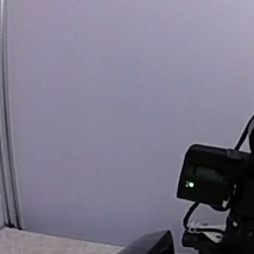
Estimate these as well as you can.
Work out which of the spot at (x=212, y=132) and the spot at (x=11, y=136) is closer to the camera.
the spot at (x=212, y=132)
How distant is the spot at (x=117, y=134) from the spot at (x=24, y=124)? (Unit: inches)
9.4 inches
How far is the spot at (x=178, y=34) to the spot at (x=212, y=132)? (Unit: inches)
7.7 inches
